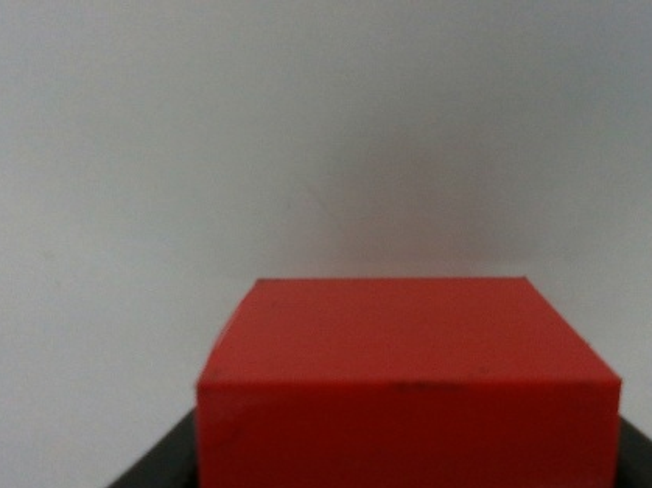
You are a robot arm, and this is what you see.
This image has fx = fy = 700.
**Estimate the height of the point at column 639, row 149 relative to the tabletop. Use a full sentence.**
Measured up from the tabletop, the point at column 639, row 149 is at 0.000 metres.

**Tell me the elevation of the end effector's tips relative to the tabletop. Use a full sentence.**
The fingertips are 0.032 metres off the tabletop.

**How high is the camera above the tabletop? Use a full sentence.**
The lens's height over the tabletop is 0.143 metres.

